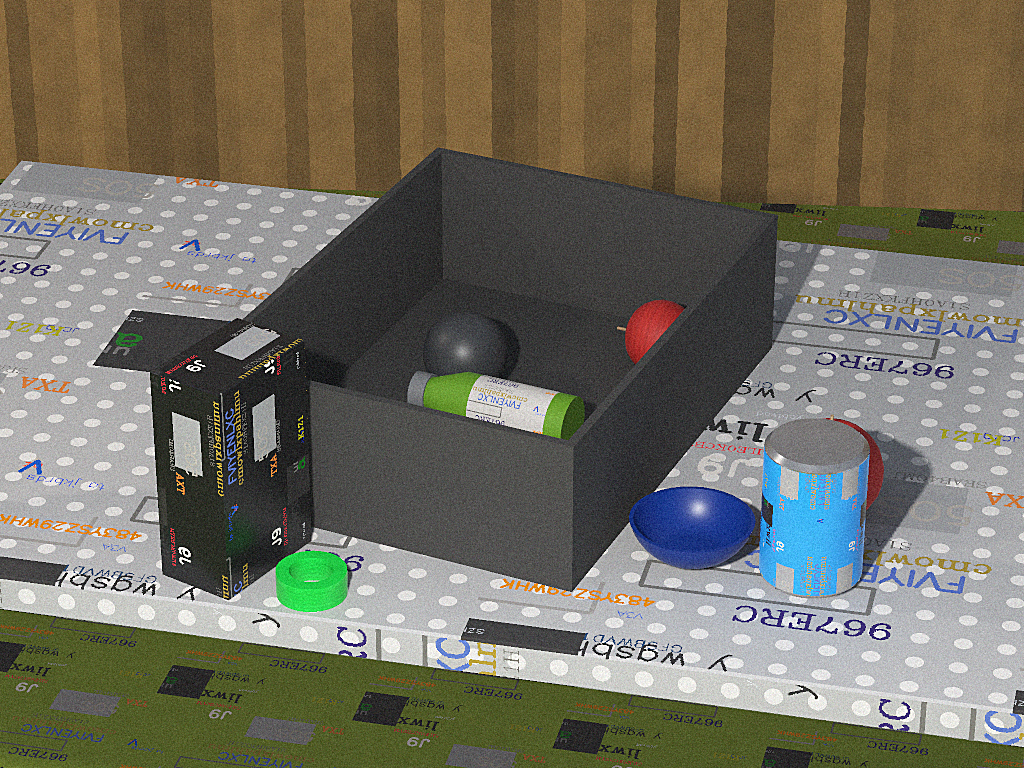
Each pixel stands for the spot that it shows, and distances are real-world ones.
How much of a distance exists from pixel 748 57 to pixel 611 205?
2.300 metres

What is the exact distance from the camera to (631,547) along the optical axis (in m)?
2.357

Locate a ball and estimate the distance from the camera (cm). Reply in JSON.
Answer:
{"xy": [465, 345], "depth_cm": 250.6}

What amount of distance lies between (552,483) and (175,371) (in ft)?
0.901

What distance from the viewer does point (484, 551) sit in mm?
2322

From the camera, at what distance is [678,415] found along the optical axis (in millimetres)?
2440

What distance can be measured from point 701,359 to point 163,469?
43.9 centimetres

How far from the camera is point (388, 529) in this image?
2351 millimetres

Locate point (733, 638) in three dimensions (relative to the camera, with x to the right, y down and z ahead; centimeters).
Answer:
(15.4, 17.7, 225.3)

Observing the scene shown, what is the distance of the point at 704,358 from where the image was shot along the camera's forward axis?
2.469 m

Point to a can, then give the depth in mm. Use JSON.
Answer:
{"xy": [813, 508], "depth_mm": 2256}

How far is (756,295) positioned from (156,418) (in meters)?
0.540

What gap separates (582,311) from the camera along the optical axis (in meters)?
2.670

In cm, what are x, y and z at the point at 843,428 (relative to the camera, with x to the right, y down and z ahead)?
(23.5, 3.1, 228.8)

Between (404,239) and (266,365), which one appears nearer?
(266,365)

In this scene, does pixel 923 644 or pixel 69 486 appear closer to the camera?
pixel 923 644

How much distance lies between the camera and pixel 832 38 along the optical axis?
15.907 feet

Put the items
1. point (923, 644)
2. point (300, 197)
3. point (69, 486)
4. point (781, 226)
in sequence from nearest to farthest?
point (923, 644) < point (69, 486) < point (300, 197) < point (781, 226)

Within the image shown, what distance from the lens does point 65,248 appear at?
2776mm
